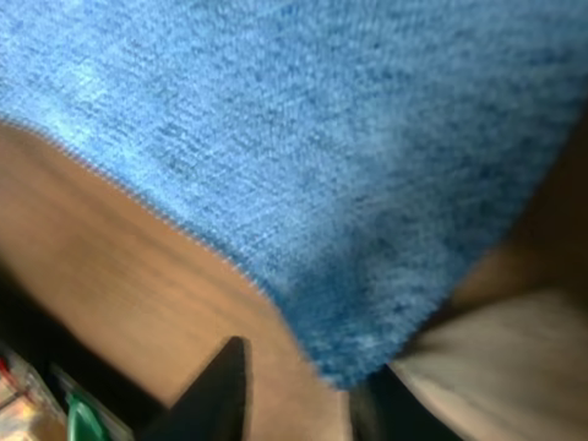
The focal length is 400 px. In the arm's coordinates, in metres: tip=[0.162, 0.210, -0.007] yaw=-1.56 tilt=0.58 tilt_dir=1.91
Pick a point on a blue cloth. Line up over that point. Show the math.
Blue cloth: pixel (335, 130)
Spot straight below the gripper: (316, 333)
Gap right in the image ≈ 0.004 m
Gap up in the image ≈ 0.057 m
Image right, in the arm's axes = (cos(yaw), sin(yaw)) = (cos(-1.56), sin(-1.56)) = (0.011, -1.000)
Image up, in the arm's axes = (-sin(yaw), cos(yaw)) = (1.000, 0.011)
Move = gap right × image right + gap up × image up = 0.004 × (0.011, -1.000) + 0.057 × (1.000, 0.011) = (0.057, -0.003) m
Goal = tip + move = (0.162, 0.210) + (0.057, -0.003) = (0.219, 0.207) m
Length of the move = √(0.057² + (-0.003)²) = 0.057 m
Lined up before the move (within 0.02 m)? 0.057 ≥ 0.02, so no
